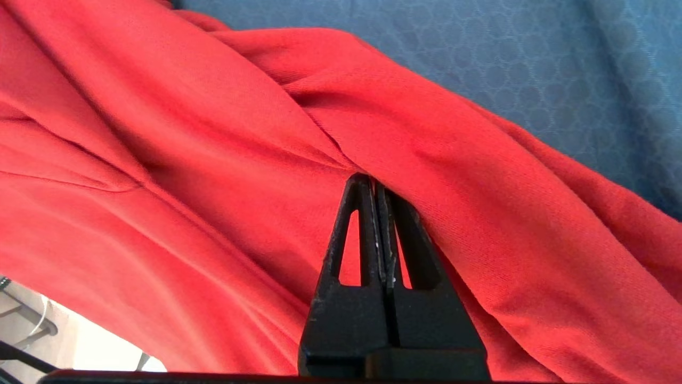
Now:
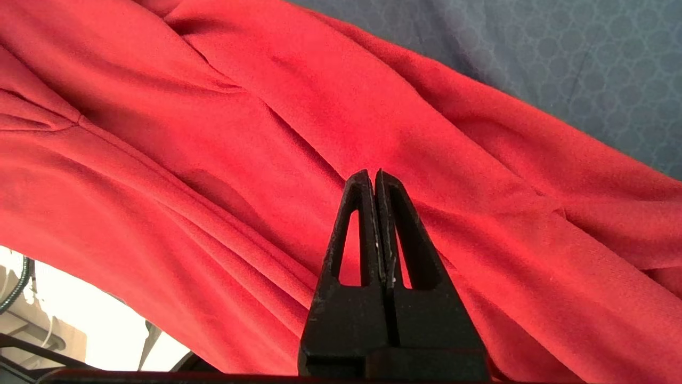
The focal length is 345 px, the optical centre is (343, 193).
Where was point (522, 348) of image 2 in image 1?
out of view
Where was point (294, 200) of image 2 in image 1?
hidden
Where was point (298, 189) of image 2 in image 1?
hidden
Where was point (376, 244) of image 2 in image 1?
on the gripper
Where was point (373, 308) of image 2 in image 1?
on the gripper
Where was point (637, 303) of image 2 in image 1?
out of view
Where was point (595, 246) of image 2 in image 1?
out of view
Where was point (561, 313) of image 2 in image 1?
out of view
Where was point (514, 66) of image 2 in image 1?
out of view
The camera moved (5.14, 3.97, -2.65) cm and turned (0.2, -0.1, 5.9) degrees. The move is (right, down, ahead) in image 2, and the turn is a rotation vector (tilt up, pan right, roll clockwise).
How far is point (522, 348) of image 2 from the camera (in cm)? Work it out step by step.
Same point in image 1: out of view, so can't triangulate
Depth ≈ 13.7 cm
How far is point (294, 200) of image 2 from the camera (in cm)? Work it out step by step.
Same point in image 1: hidden, so can't triangulate
Depth ≈ 14.8 cm
